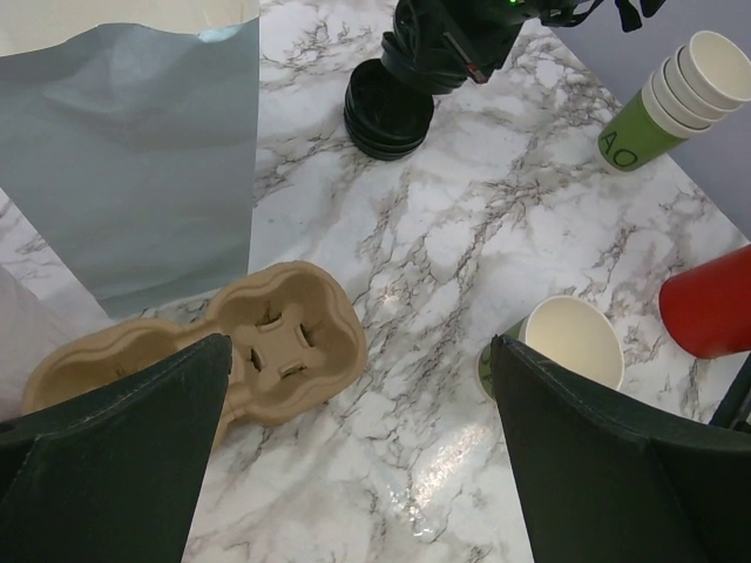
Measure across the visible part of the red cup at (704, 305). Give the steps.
Physical span ≈ 10.7 cm
Endpoints: (704, 264), (704, 358)
Apparent span = 358 − 264 = 94 px
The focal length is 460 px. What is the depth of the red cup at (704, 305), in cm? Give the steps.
Distance = focal length × physical span ÷ apparent span = 460 × 10.7 ÷ 94 = 52.4 cm
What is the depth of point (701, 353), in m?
0.519
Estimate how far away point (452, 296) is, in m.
0.462
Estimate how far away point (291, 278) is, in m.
0.347
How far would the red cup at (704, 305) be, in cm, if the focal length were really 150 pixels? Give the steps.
Distance = focal length × physical span ÷ apparent span = 150 × 10.7 ÷ 94 = 17.1 cm
